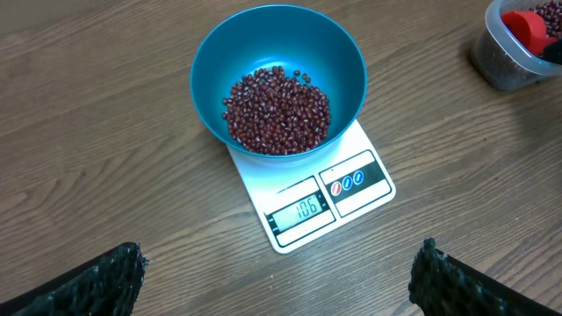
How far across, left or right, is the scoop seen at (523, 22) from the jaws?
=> right by 27.9 centimeters
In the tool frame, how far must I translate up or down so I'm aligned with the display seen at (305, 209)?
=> down by 11.6 centimeters
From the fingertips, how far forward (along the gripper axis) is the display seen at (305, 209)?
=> 18.7 centimeters
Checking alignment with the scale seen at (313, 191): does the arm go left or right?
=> right
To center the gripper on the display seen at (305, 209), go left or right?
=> right
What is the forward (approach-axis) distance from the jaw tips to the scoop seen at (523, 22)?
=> 29.2 centimeters
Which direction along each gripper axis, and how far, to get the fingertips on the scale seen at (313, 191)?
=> right by 3.5 centimeters, then down by 10.1 centimeters, then forward by 19.9 centimeters
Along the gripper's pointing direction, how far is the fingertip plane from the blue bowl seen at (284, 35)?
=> 28.1 centimeters
